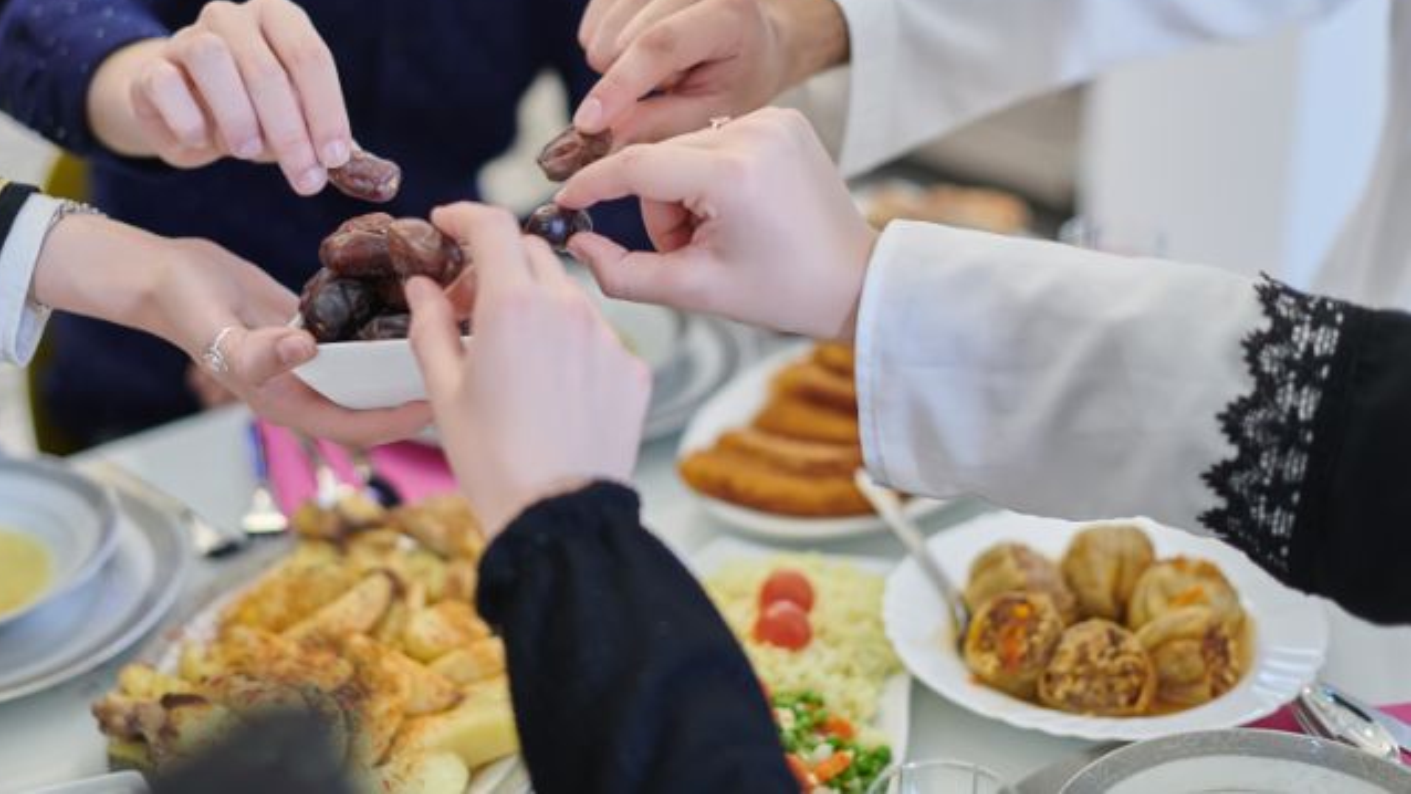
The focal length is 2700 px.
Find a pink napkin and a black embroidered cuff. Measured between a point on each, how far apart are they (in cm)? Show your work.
Pink napkin: at (385, 461), depth ≈ 166.8 cm
Black embroidered cuff: at (1279, 427), depth ≈ 116.9 cm
Offset across the image ≈ 42.5 cm
Depth offset = 166.8 - 116.9 = 49.9 cm
Total distance = sqrt(offset across the image^2 + depth offset^2) = sqrt(42.5^2 + 49.9^2) = 65.5 cm
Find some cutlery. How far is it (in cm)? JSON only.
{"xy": [914, 547], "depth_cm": 148.6}
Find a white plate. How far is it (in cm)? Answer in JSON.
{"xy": [1241, 704], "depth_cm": 134.0}
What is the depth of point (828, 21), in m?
1.520
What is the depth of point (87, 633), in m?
1.481
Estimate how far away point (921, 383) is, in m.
1.224
